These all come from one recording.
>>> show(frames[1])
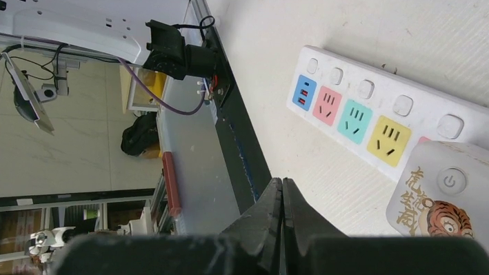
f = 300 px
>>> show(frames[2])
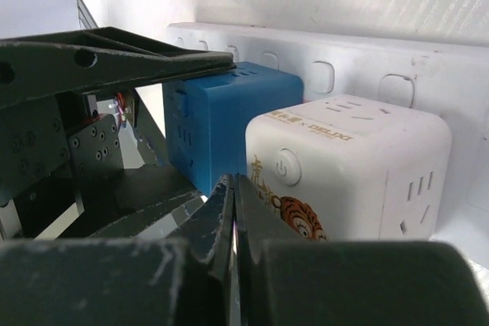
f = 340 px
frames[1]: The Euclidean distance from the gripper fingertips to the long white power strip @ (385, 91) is 145 mm.
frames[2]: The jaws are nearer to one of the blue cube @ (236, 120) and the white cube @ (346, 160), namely the blue cube.
